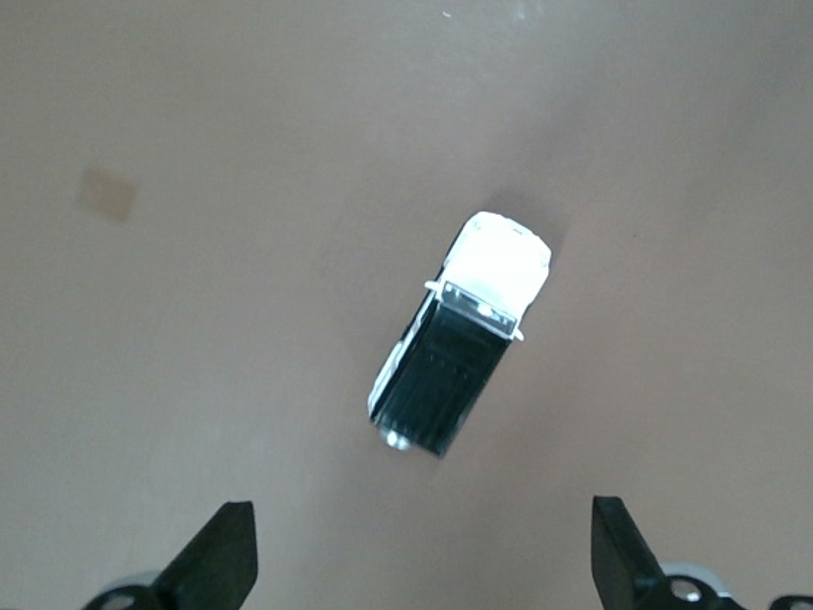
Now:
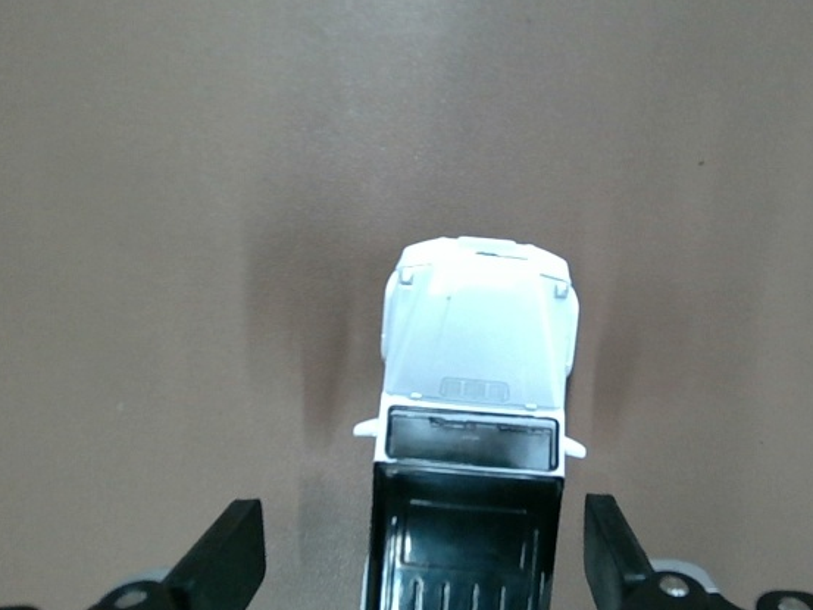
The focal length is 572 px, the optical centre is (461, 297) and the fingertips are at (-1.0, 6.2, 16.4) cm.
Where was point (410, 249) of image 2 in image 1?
[482, 213]
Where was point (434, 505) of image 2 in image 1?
[453, 327]
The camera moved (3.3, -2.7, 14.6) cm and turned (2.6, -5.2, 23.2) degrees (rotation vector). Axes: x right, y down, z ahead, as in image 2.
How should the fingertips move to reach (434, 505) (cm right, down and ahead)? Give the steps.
Match in image 1: (453, 327)
Lens distortion: small
Without the rotation = (453, 327) rotated by (-2.6, 5.2, -23.2) degrees = (521, 343)
Parallax in y = 343 - 505 = -162 px
Pixels from centre = 343 - 297 = 46 px
Depth = (focal length * move down - pixels from centre * move ahead) / parallax = (572 * (-2.7) - 46 * 14.6) / (-162) = (-1544.4 - 671.6) / (-162) = -2216 / (-162) = 13.7 cm
Right of the camera = (x - centre x) * depth / focal length = (434 - 461) * 13.7 / 572 = -0.6 cm
Down from the camera = (y - centre y) * depth / focal length = (505 - 297) * 13.7 / 572 = 5.0 cm
Offset = (right, down, depth) - fingertips = (-0.6, 5.0, 13.7) - (-1.0, 6.2, 16.4) = (0.4, -1.2, -2.7) cm
Would the fingertips close on that exact spot? maybe
